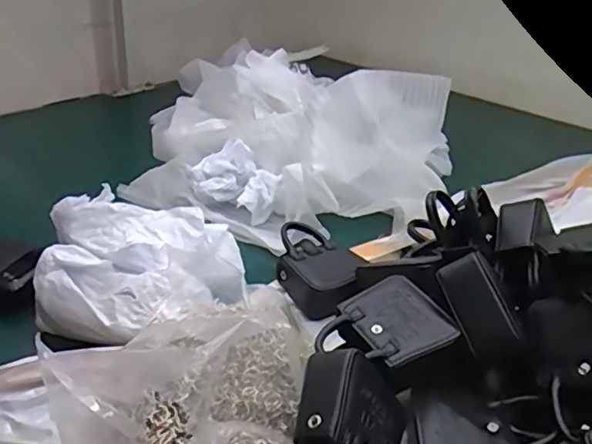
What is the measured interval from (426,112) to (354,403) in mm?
455

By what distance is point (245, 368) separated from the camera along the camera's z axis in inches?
16.49

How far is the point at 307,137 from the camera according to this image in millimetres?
633

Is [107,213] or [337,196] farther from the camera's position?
[337,196]

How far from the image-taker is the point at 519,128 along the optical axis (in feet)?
3.45

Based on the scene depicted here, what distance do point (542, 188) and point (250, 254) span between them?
409mm

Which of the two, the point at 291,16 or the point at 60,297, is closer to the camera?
the point at 60,297

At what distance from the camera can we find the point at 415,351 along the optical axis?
1.276 ft

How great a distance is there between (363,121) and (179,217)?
24.0 centimetres

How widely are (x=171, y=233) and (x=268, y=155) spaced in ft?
0.79

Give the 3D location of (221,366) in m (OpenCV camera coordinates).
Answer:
(-0.054, 0.104, 0.416)

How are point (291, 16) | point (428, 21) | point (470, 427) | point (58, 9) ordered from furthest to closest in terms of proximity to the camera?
point (291, 16) > point (428, 21) > point (58, 9) > point (470, 427)

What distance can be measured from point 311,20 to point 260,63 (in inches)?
28.73

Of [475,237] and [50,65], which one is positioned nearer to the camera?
[475,237]

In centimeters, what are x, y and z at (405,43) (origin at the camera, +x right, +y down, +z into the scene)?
(24.9, -40.5, 131.1)

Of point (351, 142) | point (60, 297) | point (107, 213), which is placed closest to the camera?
point (60, 297)

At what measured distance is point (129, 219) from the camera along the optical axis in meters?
0.52

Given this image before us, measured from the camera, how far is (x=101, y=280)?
0.48 m

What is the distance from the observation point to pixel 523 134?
1.04 m

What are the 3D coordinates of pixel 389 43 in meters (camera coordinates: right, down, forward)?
(0.214, -0.408, 1.322)

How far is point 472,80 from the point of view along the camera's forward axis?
4.291ft

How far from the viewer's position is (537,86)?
126.6cm

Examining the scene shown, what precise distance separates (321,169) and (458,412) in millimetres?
311
